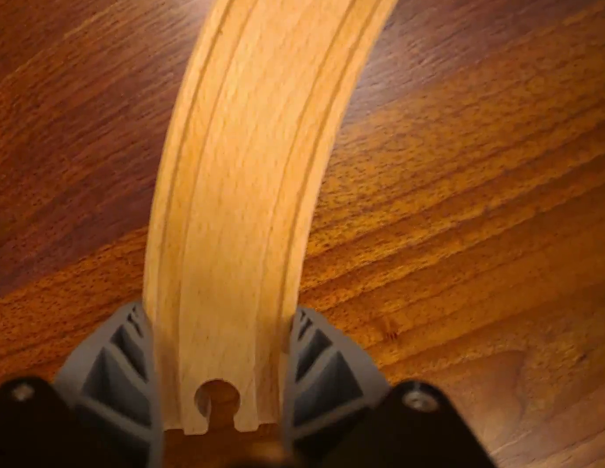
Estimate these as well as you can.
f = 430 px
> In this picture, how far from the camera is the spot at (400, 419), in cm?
7.8
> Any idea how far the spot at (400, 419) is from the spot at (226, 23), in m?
0.094
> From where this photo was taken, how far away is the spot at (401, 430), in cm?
7.6
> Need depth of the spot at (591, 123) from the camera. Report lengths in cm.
13.9
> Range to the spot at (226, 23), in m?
0.099
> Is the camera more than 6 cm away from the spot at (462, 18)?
yes
